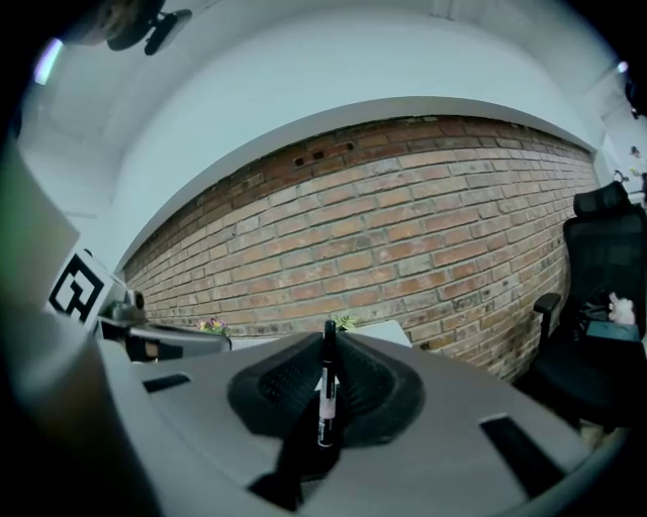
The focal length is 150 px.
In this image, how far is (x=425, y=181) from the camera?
1.456 feet

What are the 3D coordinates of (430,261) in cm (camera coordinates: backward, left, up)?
(-44.6, -32.5, -1.2)

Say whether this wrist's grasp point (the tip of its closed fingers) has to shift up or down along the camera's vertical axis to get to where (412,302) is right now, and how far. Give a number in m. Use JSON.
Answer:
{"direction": "down", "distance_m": 0.096}

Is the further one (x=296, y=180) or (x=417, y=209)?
(x=296, y=180)

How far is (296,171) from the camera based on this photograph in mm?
513

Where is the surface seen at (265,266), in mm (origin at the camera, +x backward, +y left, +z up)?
(-537, 239, -33)

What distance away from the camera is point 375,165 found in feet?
1.54

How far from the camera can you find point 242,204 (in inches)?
21.74

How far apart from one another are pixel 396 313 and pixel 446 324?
0.20 m

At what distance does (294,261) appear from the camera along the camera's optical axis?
20.37 inches

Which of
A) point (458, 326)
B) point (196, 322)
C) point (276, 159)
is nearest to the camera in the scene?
point (458, 326)

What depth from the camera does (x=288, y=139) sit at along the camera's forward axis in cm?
44.4

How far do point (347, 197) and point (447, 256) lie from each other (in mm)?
391

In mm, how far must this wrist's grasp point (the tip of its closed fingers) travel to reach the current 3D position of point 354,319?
330

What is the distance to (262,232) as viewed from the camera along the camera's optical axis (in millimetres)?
538

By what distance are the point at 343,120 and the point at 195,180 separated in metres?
0.59

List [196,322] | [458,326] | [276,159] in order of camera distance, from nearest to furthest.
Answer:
1. [458,326]
2. [276,159]
3. [196,322]

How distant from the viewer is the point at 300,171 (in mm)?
511

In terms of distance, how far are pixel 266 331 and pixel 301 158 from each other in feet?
2.25

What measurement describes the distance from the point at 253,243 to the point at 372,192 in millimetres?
469

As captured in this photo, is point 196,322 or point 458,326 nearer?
point 458,326

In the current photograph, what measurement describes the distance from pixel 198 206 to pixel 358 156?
2.523 ft

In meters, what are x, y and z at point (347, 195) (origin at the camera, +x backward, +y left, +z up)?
(-0.487, -0.057, 0.207)

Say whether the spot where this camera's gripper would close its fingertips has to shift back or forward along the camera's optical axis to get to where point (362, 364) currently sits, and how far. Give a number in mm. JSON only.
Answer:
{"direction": "back", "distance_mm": 27}

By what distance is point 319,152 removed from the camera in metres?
0.50

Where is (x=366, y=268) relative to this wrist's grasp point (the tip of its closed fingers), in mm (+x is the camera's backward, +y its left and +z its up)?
(-374, -123, 18)

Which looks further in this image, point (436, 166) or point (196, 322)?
point (196, 322)
